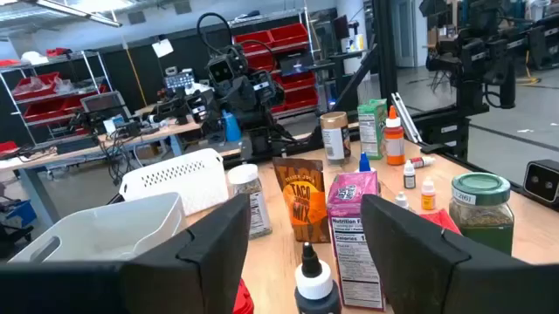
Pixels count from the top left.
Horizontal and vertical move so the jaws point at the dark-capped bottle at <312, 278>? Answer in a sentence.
To center the dark-capped bottle at <312, 278> on the tool axis, the gripper moves 0.5 inches right and 3.8 inches down.

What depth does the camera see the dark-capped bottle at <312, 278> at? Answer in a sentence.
The dark-capped bottle at <312, 278> lies at roughly 8.1 inches from the camera.

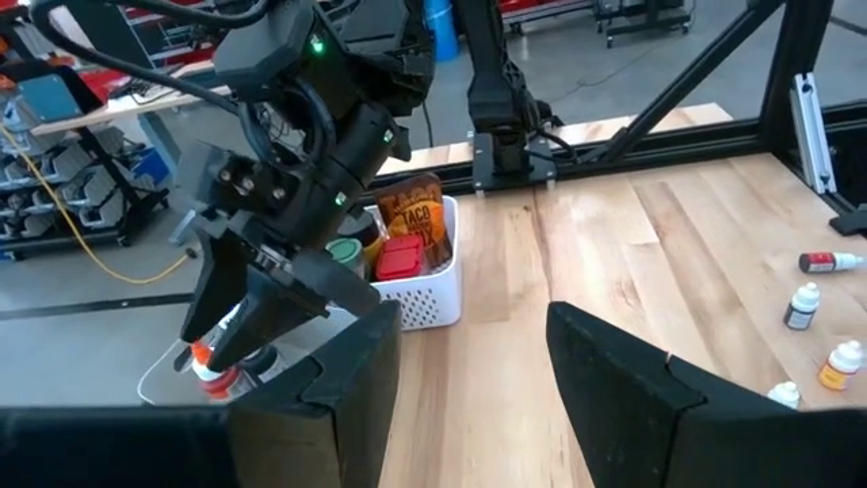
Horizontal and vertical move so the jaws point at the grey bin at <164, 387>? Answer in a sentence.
To center the grey bin at <164, 387> on the tool axis, the gripper moves 10.8 inches left and 8.4 inches down.

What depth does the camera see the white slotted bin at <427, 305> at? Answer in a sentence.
The white slotted bin at <427, 305> lies at roughly 18.3 inches from the camera.

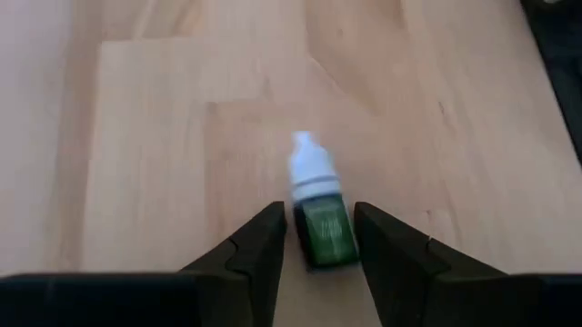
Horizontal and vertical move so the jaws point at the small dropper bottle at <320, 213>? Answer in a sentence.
To center the small dropper bottle at <320, 213> on the tool axis, the gripper moves 0.0 inches left and 0.3 inches up.

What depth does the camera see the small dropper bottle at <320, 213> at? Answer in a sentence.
The small dropper bottle at <320, 213> lies at roughly 3.8 inches from the camera.

